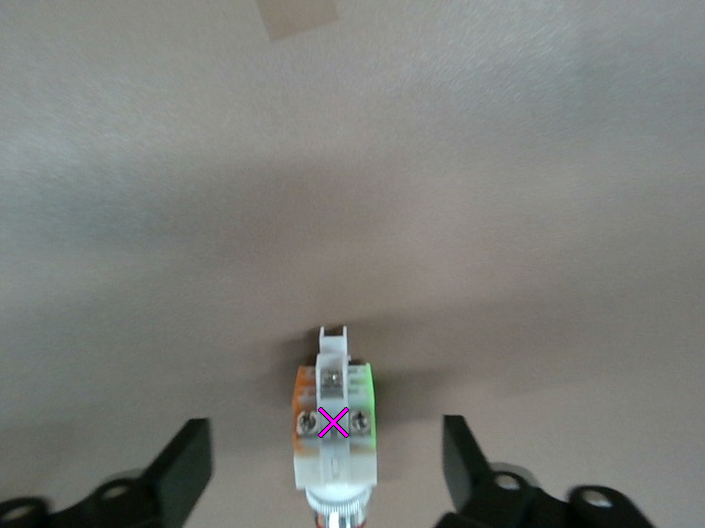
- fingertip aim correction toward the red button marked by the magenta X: right by 2 millimeters / up by 10 millimeters
